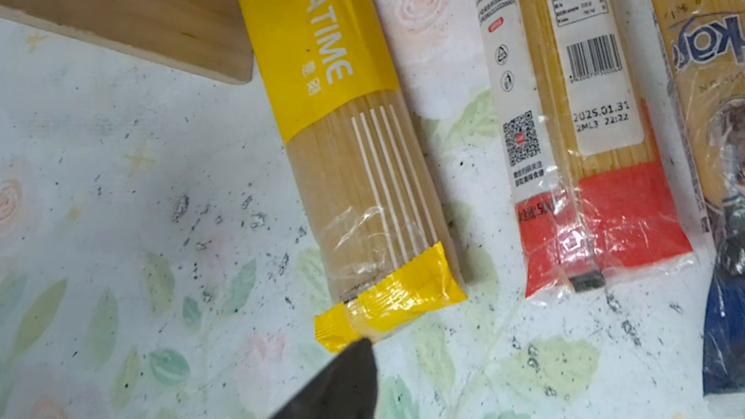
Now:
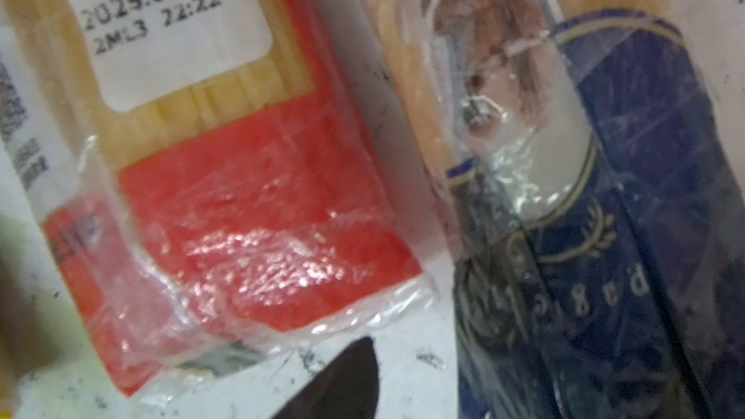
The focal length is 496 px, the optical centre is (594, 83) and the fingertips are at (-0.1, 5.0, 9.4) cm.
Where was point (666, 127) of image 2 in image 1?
out of view
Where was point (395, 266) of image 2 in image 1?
[682, 244]
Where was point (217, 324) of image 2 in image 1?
[600, 257]
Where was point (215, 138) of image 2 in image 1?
[618, 173]
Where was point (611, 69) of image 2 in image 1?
out of view
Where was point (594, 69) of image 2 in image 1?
out of view
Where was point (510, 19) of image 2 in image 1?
out of view
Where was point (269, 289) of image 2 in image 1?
[628, 244]
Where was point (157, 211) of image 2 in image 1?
[592, 199]
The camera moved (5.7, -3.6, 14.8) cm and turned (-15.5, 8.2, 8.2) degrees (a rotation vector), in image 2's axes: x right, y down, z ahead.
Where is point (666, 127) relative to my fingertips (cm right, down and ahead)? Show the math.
Same point in image 1: out of view, so can't triangulate
Estimated depth ≈ 8.9 cm
Right of the camera = (x - centre x) × depth / focal length = (666 - 594) × 8.9 / 496 = 1.3 cm
Down from the camera = (y - centre y) × depth / focal length = (127 - 83) × 8.9 / 496 = 0.8 cm
From the fingertips = (right, down, depth) - fingertips = (1.3, 0.8, 8.9) - (-0.1, 5.0, 9.4) = (1.4, -4.2, -0.5) cm
Between the fingers? no
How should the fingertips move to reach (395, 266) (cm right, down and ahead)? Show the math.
Same point in image 1: (682, 244)
Lens distortion: small
Without the rotation = (682, 244) rotated by (15.5, -8.2, -8.2) degrees = (619, 95)
Shift in x = 619 - 395 = 224 px
Pixels from centre = 619 - 594 = 25 px
Depth = (focal length × move right - pixels from centre × move ahead) / shift = (496 × 5.7 - 25 × 14.8) / 224 = (2827.2 - 370) / 224 = 2457.2 / 224 = 11.0 cm
Right of the camera ≈ -4.4 cm
Down from the camera ≈ 3.8 cm
From the fingertips = (right, down, depth) - fingertips = (-4.4, 3.8, 11.0) - (-0.1, 5.0, 9.4) = (-4.3, -1.2, 1.6) cm
Between the fingers? no
